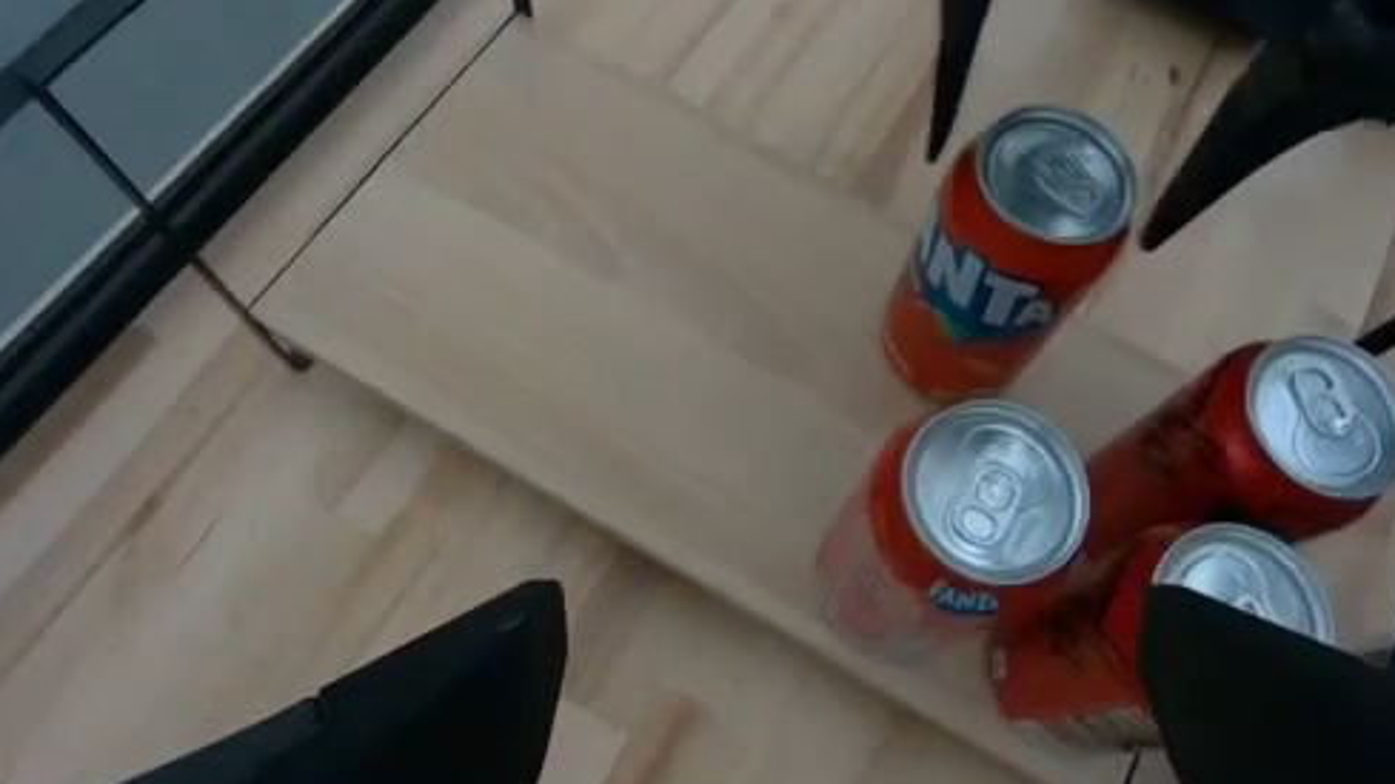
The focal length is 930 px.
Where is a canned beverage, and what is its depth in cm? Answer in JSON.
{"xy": [1019, 243], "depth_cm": 29.7}
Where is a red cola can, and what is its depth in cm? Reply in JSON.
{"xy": [1268, 449], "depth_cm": 27.6}
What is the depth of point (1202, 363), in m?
0.477
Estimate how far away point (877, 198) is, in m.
0.487
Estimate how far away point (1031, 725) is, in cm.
34.2
